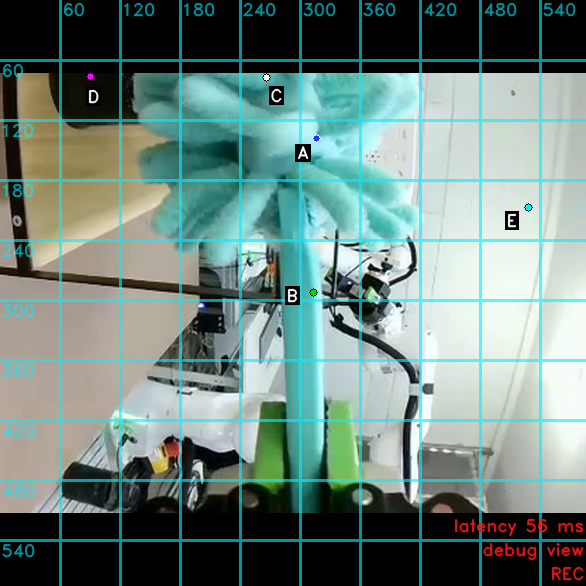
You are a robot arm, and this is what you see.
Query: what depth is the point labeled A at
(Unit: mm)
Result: ~126mm
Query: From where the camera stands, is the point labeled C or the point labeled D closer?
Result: the point labeled C
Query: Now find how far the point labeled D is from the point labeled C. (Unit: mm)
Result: ~250mm
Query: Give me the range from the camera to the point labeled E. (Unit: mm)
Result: ~3393mm
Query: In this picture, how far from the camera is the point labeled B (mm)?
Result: ~126mm
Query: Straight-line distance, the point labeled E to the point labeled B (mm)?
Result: ~3733mm
